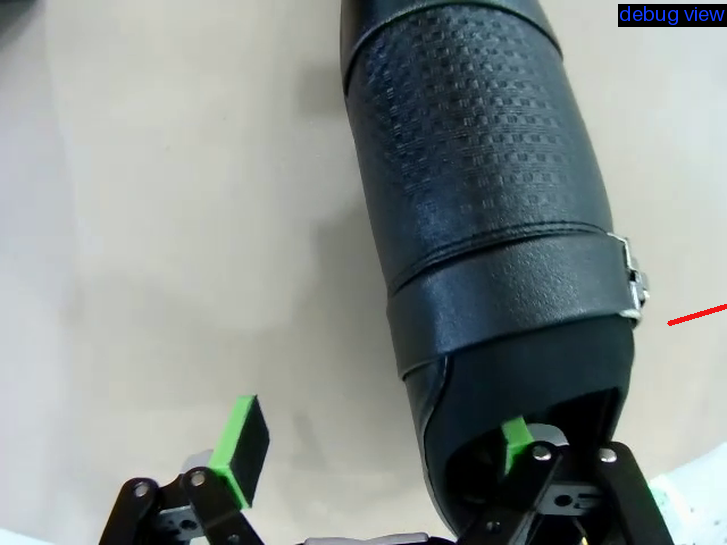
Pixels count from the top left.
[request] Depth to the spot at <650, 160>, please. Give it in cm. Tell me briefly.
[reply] 16.6 cm, roughly.
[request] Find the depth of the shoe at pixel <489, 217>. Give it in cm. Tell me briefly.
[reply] It's roughly 9.7 cm from the lens.
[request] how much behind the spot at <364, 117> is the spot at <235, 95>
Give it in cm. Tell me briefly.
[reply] By about 3.0 cm.
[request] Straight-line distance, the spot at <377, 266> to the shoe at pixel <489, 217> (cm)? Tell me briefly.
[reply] roughly 8.6 cm
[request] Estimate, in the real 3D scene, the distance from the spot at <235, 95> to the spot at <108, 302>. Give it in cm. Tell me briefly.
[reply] Around 11.8 cm, point to point.
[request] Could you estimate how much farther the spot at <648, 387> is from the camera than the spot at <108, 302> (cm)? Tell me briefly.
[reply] Around 3.5 cm deeper.
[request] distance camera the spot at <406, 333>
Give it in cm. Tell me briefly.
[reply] 11.4 cm.
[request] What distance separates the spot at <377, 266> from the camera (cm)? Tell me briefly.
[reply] 17.9 cm, roughly.
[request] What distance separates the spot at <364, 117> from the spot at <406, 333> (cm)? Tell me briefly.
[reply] About 6.7 cm apart.
